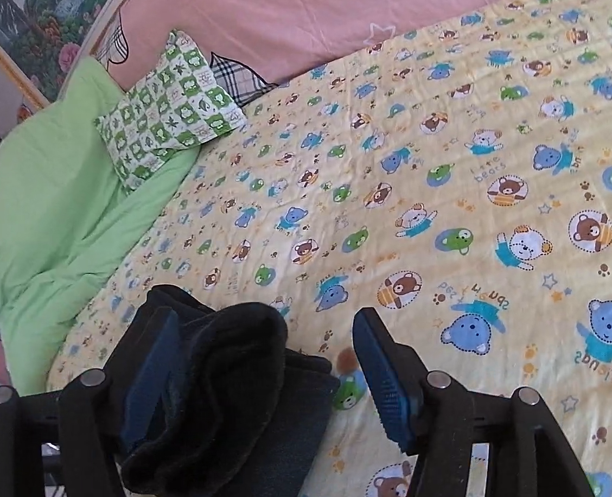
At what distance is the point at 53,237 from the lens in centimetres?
66.4

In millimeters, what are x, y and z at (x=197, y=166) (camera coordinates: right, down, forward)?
(-228, -173, 662)

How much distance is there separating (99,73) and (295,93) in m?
0.563

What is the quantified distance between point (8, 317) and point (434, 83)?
1.025m

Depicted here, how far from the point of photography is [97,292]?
592 millimetres

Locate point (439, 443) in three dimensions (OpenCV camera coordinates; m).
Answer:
(0.030, 0.042, 0.059)

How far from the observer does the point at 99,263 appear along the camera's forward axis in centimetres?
59.5

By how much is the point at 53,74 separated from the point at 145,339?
1607 millimetres

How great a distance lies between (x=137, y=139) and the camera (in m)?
0.632

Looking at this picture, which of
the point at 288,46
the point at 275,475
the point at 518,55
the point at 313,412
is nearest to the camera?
the point at 275,475

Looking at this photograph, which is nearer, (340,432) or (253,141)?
(340,432)

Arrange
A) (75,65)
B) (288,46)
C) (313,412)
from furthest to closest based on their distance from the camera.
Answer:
(75,65)
(288,46)
(313,412)

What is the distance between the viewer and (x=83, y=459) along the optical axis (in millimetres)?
44

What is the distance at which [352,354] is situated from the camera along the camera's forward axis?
0.665 ft

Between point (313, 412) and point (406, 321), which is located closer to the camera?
point (313, 412)

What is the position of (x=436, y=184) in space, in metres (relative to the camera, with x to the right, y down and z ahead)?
(0.110, -0.051, 0.261)

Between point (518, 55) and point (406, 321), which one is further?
point (518, 55)

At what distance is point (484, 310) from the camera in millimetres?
167

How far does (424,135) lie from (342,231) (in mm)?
128

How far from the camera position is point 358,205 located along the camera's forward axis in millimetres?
319

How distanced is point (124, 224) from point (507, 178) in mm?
673

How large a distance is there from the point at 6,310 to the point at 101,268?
39.6cm

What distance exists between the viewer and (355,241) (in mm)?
287
